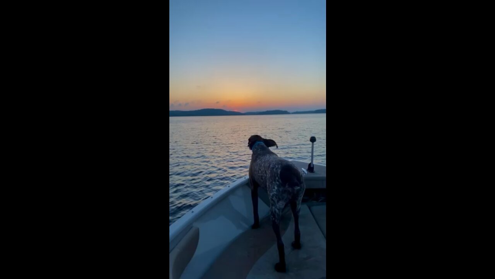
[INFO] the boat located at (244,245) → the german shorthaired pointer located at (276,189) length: 0.48 m
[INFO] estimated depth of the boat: 2.04 m
